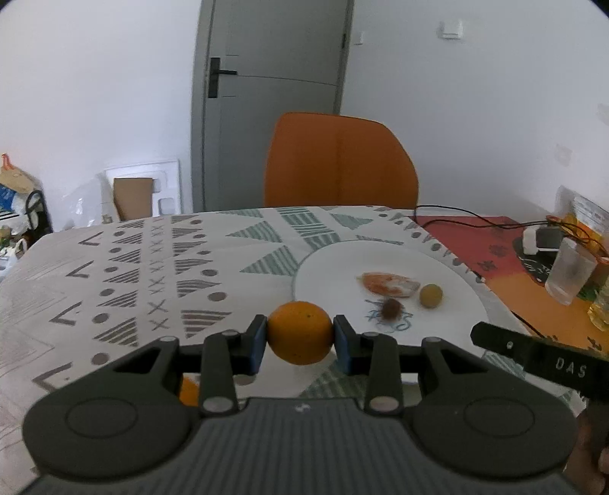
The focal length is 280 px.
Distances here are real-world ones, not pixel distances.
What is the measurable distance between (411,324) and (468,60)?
1.02 m

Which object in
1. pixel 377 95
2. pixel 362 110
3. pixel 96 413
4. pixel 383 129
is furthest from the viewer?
pixel 362 110

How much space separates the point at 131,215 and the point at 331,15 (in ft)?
5.56

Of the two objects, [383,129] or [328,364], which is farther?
[383,129]

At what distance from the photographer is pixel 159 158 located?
1391 millimetres

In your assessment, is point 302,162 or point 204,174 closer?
point 302,162

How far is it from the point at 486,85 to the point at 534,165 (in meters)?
0.33

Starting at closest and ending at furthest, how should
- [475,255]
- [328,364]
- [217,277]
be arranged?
[328,364] < [217,277] < [475,255]

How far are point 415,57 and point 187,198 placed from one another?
4.731ft

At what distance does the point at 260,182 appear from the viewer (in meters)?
1.69

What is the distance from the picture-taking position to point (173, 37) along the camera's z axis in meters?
1.05

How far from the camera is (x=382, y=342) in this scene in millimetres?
96

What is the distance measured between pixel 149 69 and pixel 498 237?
1.68m

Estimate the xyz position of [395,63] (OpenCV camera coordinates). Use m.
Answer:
(0.447, -0.923, 1.082)

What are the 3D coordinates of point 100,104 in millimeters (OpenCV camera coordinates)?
(-1103, -823, 1087)

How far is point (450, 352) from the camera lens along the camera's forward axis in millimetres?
84

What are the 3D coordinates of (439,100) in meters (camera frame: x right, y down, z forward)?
(0.544, -0.616, 0.912)

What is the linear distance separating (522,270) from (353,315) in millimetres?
406

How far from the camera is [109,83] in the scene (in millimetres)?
1046

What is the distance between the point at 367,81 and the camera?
4.298 feet

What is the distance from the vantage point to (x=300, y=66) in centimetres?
138.5

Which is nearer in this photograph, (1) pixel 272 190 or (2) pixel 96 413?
(2) pixel 96 413

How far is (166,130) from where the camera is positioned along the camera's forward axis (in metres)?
1.33
